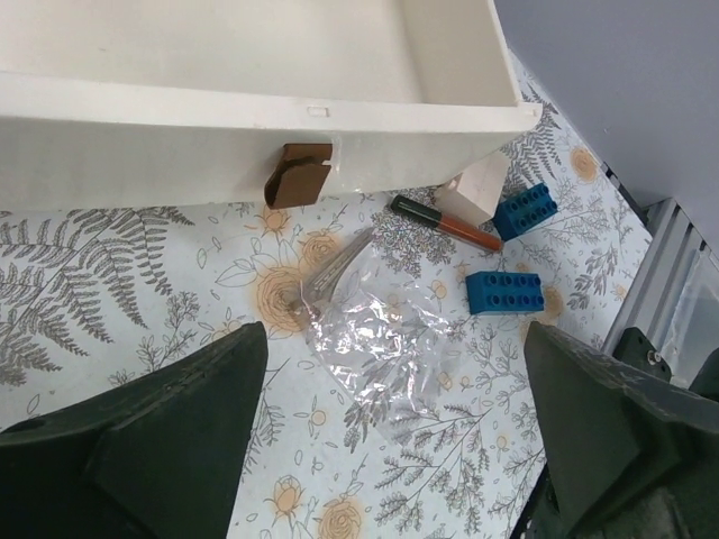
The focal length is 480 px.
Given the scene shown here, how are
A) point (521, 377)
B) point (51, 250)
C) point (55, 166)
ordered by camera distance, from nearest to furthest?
point (55, 166) → point (51, 250) → point (521, 377)

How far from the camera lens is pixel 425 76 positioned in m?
0.296

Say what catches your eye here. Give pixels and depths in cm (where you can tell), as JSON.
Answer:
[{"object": "crumpled clear bag", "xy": [375, 338]}, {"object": "red-and-black stick", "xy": [445, 221], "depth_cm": 38.0}, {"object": "beige sponge block", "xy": [475, 191], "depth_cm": 37.4}]

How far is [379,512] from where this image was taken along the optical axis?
30.3 centimetres

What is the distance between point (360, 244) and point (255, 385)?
0.218 m

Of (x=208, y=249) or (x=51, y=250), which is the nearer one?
(x=51, y=250)

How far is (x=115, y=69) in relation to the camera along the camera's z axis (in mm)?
222

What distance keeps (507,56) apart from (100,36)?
0.191 m

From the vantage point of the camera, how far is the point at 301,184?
0.682 feet

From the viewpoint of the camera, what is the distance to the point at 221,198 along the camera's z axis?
0.231 meters

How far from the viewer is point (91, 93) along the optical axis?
0.492 ft

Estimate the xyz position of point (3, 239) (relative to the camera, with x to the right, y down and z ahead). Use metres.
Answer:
(-0.179, -0.015, 0.261)

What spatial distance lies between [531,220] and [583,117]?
25.5 cm

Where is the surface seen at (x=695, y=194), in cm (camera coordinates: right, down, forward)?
(40.8, -9.1, 54.7)

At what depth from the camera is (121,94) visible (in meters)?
0.154

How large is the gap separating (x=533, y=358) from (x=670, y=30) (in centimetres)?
50.0

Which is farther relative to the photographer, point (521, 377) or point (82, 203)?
point (521, 377)

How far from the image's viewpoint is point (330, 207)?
0.350 m
